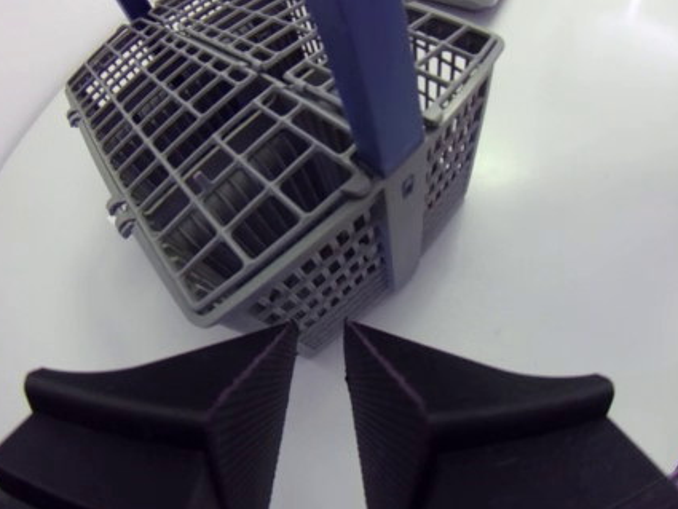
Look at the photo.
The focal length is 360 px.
Is it pixel column 166, row 195 or pixel column 474, row 11 that's closer to the camera? Use a full sentence.
=> Checking pixel column 166, row 195 against pixel column 474, row 11, the one with less depth is pixel column 166, row 195.
Measure pixel column 399, row 240 to pixel column 399, row 205, straight line. Use a full sentence.
=> Going straight from pixel column 399, row 240 to pixel column 399, row 205 covers 2.6 cm.
how far away is pixel column 399, row 240 from the camera in this shot
Use a full sentence.
=> The distance from the camera to pixel column 399, row 240 is 14.3 cm.
depth from camera for pixel column 399, row 205
Use a full sentence.
=> The depth of pixel column 399, row 205 is 12.0 cm.
